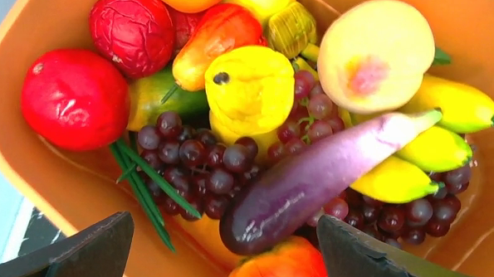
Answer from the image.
| approach-axis distance from the jaw tips to the orange basket at (75, 181) | 82 mm |
| TCP lateral offset to the orange basket at (75, 181) | left 121 mm |
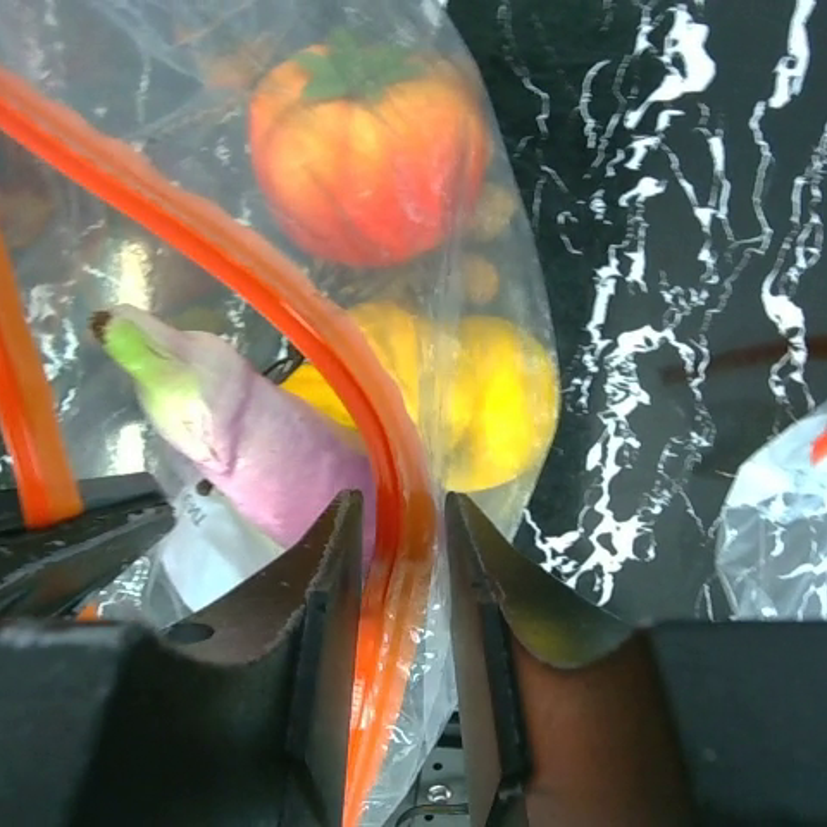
| approach-axis distance from the jaw tips to the purple eggplant at (240, 438) | 19 mm |
| TCP lateral offset to the purple eggplant at (240, 438) | left 39 mm |
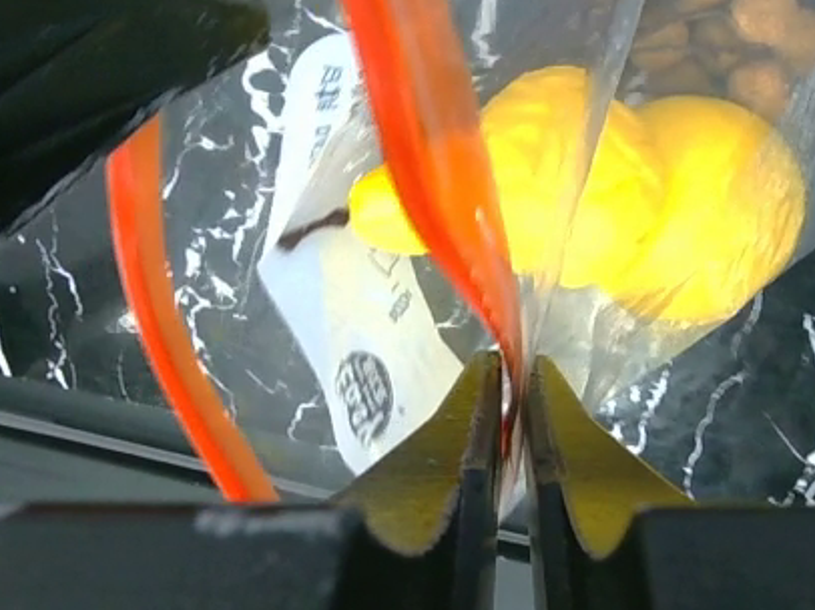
| approach-axis distance from the jaw tips to the zipper at (386, 43) | 17 mm |
| TCP lateral offset to the zipper at (386, 43) | left 18 mm |
